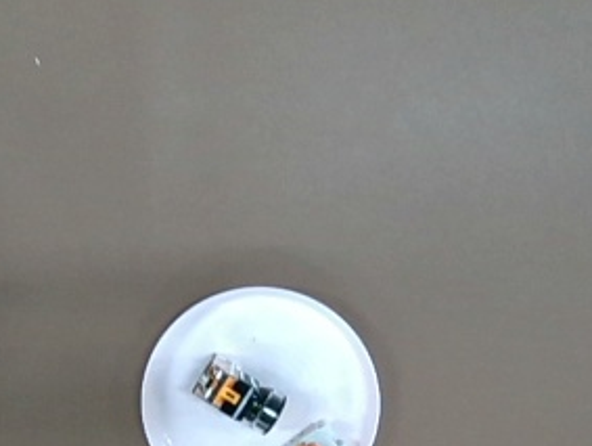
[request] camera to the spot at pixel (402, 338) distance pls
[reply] 63.1 centimeters
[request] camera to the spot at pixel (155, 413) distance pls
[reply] 61.7 centimeters
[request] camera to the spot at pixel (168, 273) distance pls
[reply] 62.8 centimeters
